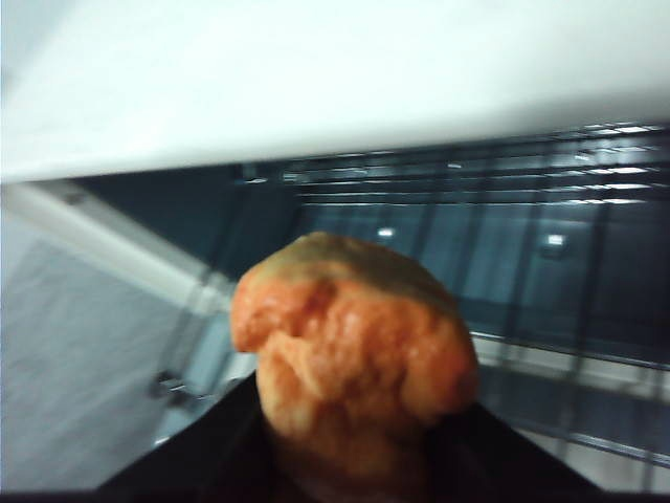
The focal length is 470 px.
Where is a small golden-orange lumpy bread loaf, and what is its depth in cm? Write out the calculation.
Location: (361, 343)
Opposite edges: (262, 405), (467, 330)
Size in the image = sqrt((467 - 262)**2 + (405 - 330)**2) = 218 px
Physical size ~ 3.8 cm
Depth = focal length * physical size / size in the image = 470 * 3.8 / 218 = 8.2 cm
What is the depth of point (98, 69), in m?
0.151
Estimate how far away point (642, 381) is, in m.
0.187
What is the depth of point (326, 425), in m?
0.077
